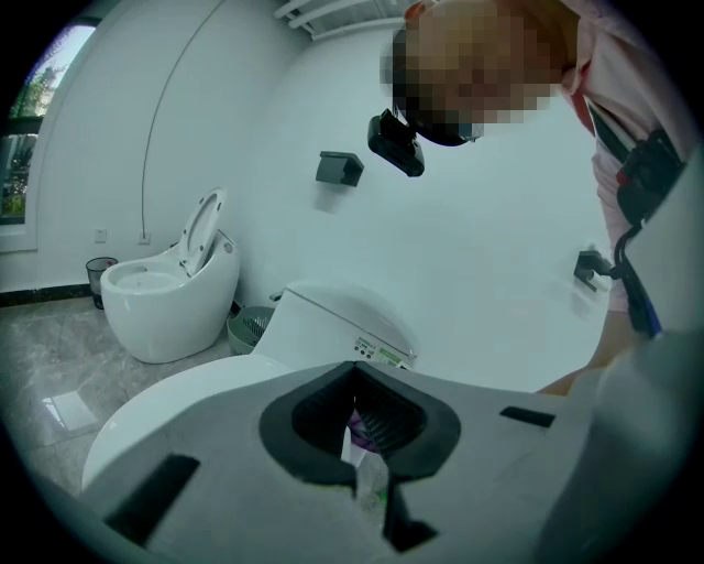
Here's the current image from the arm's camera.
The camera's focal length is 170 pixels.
**Compare the toilet located at (320, 329) with the surface at (314, 193): which one is closer to the camera?**
toilet located at (320, 329)

**In terms of distance from the camera, does the surface at (405, 193) exceed the green basket located at (252, 327)? Reply YES or NO.**
NO

**Based on this photo, what's the distance between the toilet located at (320, 329) and the surface at (460, 164), in centimeters? A rough figure will do. Leave out the unit.**
75

